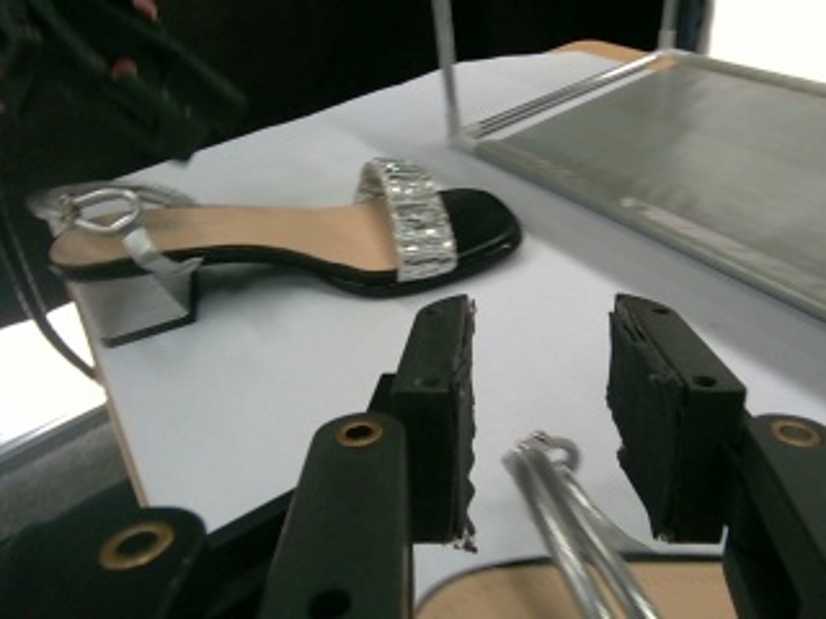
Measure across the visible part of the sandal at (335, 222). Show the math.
True size ~ 23.3 cm
Opposite edges: (57, 271), (492, 196)
Size in the image = sqrt((492 - 57)**2 + (271 - 196)**2) = 441 px
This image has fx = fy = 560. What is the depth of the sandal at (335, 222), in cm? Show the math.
Depth = focal length * true size / size in the image = 560 * 23.3 / 441 = 29.6 cm
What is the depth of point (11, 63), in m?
0.219
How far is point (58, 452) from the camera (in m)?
1.138
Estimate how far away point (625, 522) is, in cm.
20.3
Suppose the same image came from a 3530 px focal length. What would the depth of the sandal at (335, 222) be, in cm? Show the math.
Depth = focal length * true size / size in the image = 3530 * 23.3 / 441 = 186.5 cm
